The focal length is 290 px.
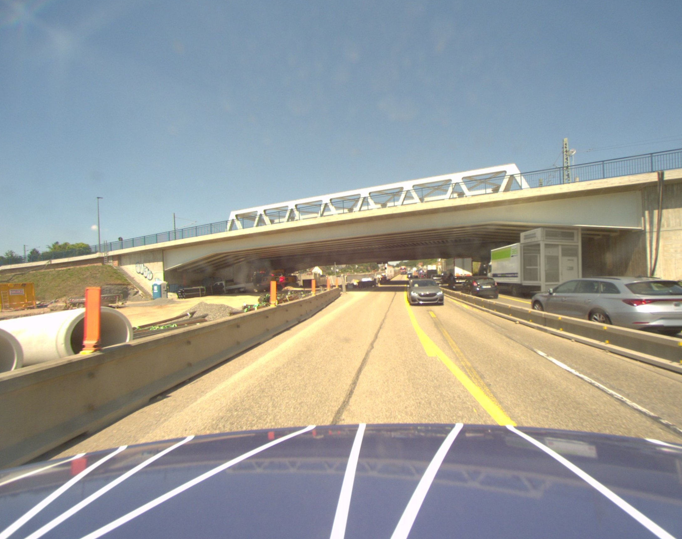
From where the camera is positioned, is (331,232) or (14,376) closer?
(14,376)

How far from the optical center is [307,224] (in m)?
28.8

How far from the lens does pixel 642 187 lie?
697 inches

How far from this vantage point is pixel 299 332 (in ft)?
29.1

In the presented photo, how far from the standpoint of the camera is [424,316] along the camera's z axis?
11642 mm

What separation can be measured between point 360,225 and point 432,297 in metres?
14.0

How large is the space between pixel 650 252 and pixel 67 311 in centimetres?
4384

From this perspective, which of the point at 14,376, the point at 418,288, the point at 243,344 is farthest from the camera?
the point at 418,288

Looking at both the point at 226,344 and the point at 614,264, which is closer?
the point at 226,344

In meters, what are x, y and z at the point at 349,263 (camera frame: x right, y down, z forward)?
(2.54, -1.42, 71.77)

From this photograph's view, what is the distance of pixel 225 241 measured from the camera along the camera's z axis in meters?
35.6

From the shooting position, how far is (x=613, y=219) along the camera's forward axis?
62.2ft

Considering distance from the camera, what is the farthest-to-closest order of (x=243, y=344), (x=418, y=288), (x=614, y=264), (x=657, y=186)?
(x=614, y=264) → (x=657, y=186) → (x=418, y=288) → (x=243, y=344)

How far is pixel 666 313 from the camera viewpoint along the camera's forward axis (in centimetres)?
511

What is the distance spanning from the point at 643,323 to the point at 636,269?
19.7 meters

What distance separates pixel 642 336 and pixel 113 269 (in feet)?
166

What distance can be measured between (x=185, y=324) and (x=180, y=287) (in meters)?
32.6

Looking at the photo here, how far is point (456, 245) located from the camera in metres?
52.2

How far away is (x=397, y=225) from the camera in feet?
85.9

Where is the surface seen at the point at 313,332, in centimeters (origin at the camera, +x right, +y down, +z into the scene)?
(-82, 198, 906)

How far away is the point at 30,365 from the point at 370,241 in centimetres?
2935

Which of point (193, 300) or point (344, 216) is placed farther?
point (193, 300)

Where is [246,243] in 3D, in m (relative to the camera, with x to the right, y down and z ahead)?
(-10.67, -2.93, 34.37)
